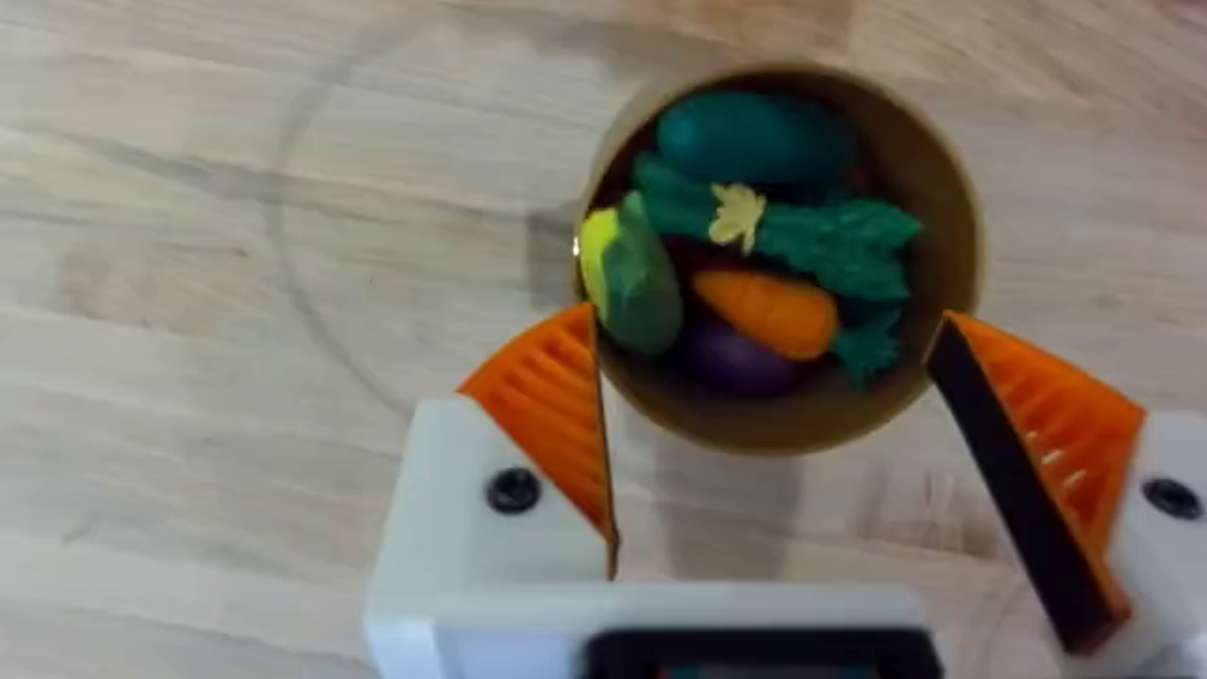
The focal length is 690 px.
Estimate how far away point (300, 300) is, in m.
0.35
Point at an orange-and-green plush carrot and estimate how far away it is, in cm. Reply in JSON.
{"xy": [764, 306], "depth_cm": 24.3}
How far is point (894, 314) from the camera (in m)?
0.26
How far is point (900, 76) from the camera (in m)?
0.32
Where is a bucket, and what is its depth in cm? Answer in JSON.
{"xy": [943, 210], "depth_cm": 24.0}
